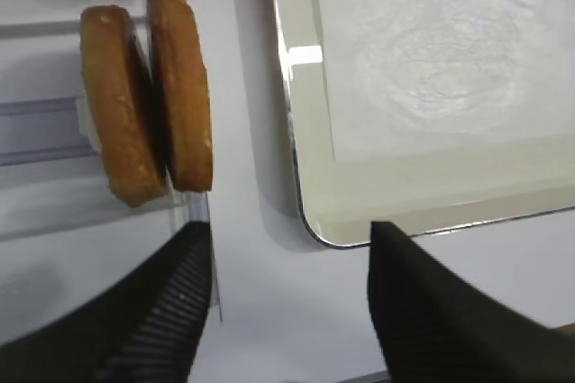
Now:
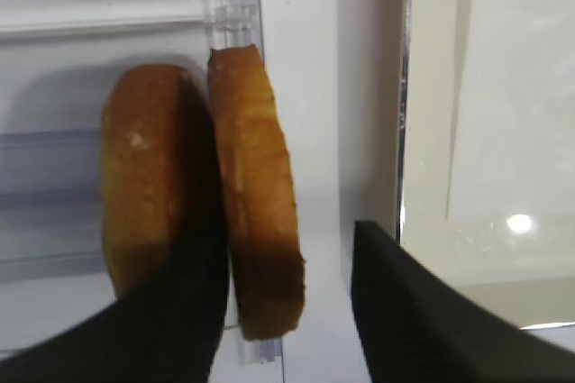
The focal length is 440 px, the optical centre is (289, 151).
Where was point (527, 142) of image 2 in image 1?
[381, 98]
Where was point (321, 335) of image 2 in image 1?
[253, 279]
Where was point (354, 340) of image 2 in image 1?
[281, 281]
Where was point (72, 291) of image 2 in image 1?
[31, 248]
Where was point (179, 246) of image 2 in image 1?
on the gripper
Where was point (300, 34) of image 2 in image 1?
[213, 26]
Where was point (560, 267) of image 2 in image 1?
[430, 198]
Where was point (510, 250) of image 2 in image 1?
[389, 185]
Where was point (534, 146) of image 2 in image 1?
[387, 101]
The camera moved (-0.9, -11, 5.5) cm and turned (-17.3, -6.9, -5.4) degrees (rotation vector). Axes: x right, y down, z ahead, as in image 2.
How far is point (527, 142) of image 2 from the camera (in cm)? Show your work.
Match in image 1: (381, 98)
Lens distortion: small
Without the rotation = (381, 98) rotated by (17.3, 6.9, 5.4) degrees = (461, -38)
Parallax in y = -38 − 142 = -180 px
Pixels from centre = -38 − 151 = -189 px
Depth = (focal length × move down − pixels from centre × move ahead) ÷ parallax = (440 × (-11) − (-189) × 5.5) ÷ (-180) = (-4840 − (-1039.5)) ÷ (-180) = -3800.5 ÷ (-180) = 21.1 cm
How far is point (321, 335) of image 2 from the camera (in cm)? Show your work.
Match in image 1: (253, 279)
Lens distortion: small
Without the rotation = (253, 279) rotated by (17.3, 6.9, 5.4) degrees = (302, 141)
Parallax in y = 141 − 335 = -194 px
Pixels from centre = 141 − 151 = -10 px
Depth = (focal length × move down − pixels from centre × move ahead) ÷ parallax = (440 × (-11) − (-10) × 5.5) ÷ (-194) = (-4840 − (-55)) ÷ (-194) = -4785 ÷ (-194) = 24.7 cm
